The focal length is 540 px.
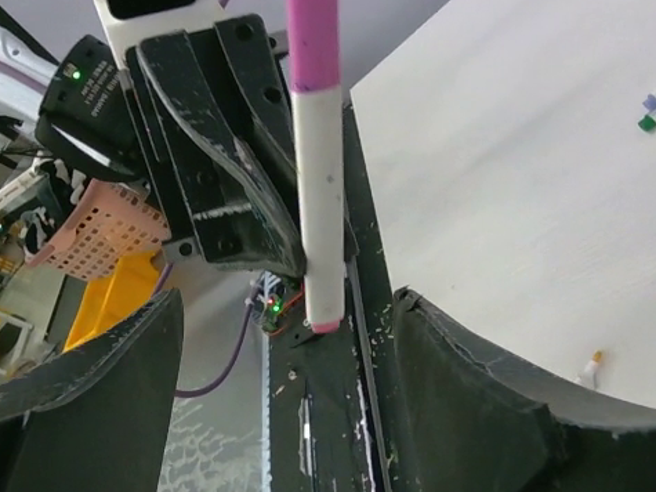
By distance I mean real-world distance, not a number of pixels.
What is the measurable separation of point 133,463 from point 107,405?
0.02m

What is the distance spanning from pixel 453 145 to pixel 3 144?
2.165 feet

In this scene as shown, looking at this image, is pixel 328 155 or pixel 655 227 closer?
pixel 328 155

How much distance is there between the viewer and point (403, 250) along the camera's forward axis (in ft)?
1.69

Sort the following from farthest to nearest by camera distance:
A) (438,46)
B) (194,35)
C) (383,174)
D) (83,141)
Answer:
1. (438,46)
2. (383,174)
3. (83,141)
4. (194,35)

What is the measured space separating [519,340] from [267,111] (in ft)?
0.86

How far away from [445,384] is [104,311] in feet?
2.56

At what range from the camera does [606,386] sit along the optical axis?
0.33 metres

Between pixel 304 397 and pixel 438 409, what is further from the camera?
pixel 304 397

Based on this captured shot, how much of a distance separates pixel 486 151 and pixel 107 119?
0.34 meters

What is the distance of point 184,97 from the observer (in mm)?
207

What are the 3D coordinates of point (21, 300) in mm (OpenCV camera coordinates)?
(-2771, 495, 4693)

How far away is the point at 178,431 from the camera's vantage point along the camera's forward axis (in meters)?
0.64

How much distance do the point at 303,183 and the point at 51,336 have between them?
471.4 centimetres

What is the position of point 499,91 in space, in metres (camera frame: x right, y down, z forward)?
(0.164, -0.148, 0.525)

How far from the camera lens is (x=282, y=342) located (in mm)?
570

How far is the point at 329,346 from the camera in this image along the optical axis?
0.52 meters

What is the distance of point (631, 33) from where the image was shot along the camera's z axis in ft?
1.45

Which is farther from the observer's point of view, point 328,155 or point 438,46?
point 438,46

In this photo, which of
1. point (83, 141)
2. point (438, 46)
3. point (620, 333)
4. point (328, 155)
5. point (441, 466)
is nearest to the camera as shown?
point (441, 466)

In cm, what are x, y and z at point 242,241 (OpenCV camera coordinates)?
(-3.6, -0.2, 22.7)

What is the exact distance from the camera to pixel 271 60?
220mm

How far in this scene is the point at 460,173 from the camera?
51.0cm
